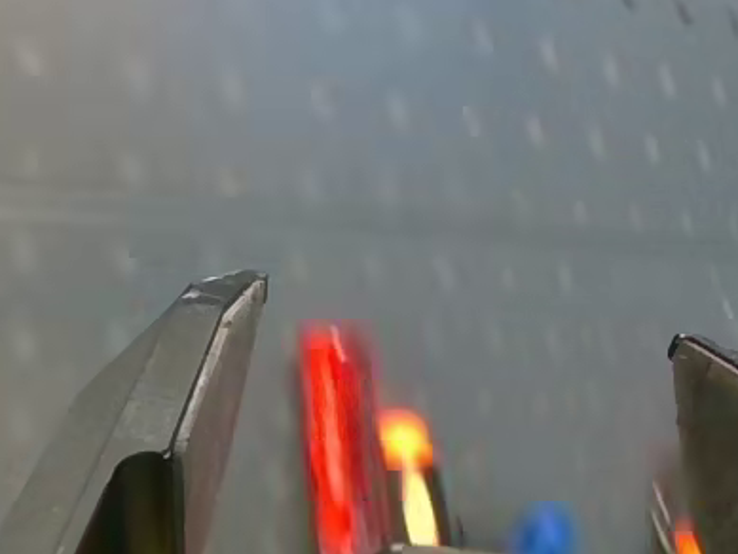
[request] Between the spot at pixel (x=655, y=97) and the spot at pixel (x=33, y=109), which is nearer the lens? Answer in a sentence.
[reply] The spot at pixel (x=33, y=109) is closest.
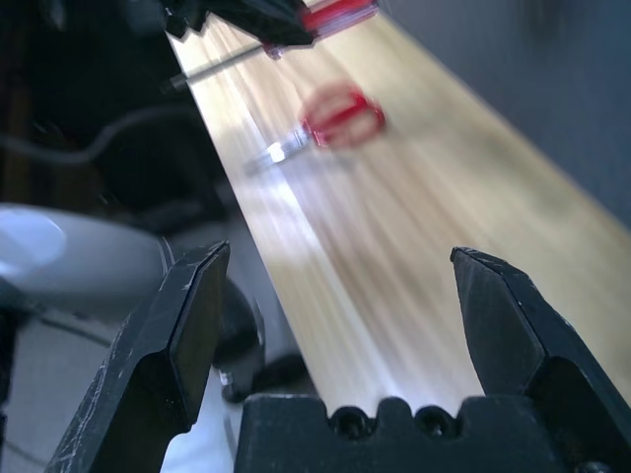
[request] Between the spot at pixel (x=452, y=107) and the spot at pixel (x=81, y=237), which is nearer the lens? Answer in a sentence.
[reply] The spot at pixel (x=81, y=237) is closest.
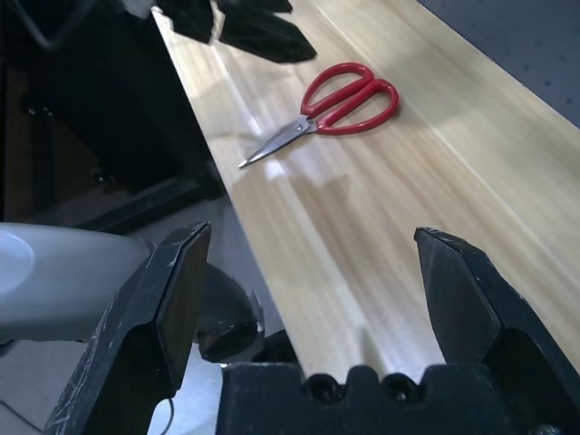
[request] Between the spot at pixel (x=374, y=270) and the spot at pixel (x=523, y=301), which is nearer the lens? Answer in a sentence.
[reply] The spot at pixel (x=523, y=301) is closest.
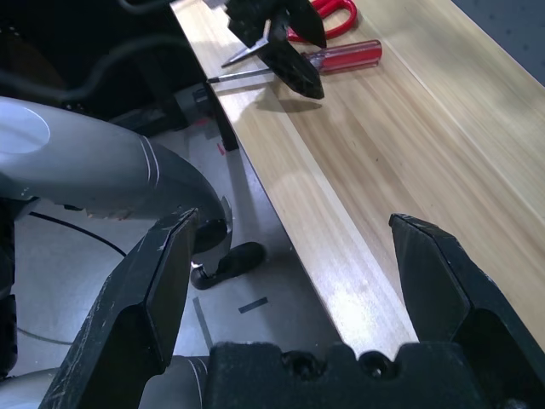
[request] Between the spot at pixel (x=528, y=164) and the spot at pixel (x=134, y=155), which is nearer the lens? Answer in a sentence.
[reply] The spot at pixel (x=528, y=164) is closest.
